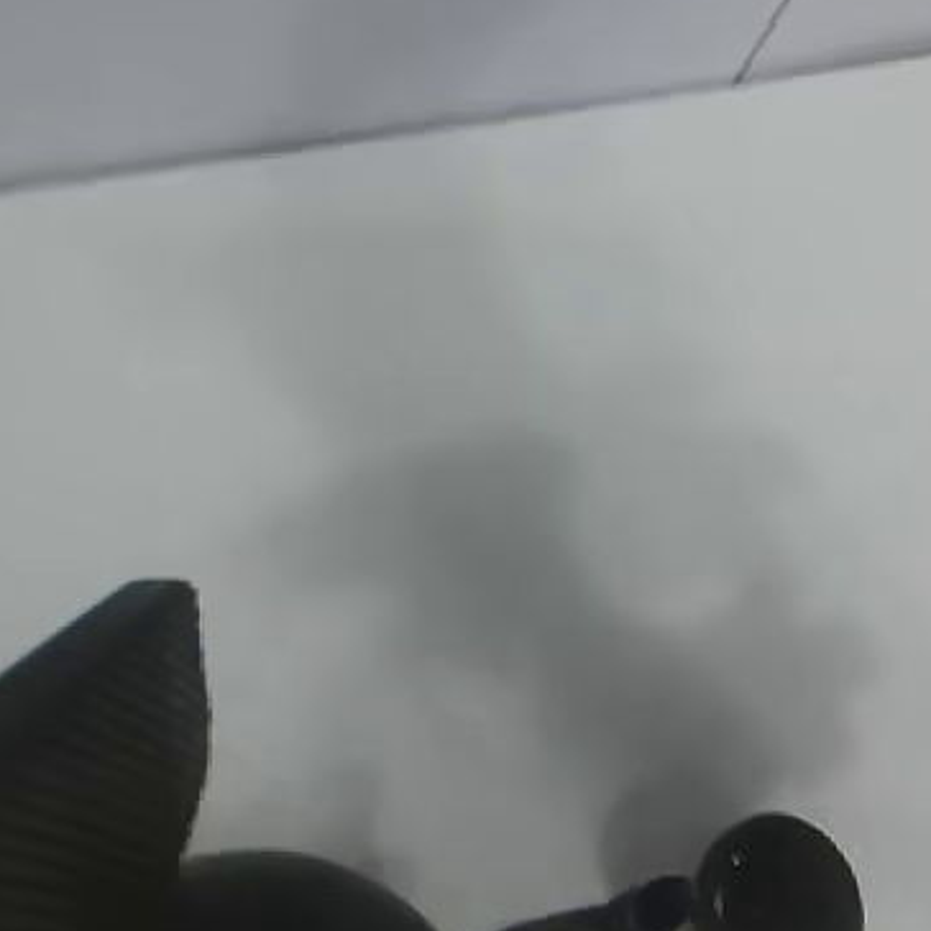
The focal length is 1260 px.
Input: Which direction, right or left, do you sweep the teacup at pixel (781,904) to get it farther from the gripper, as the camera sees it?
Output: Right.
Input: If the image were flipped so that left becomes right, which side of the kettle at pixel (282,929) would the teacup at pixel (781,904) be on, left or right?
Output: Left.
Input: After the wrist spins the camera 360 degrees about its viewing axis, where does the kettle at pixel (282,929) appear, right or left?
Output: Left.
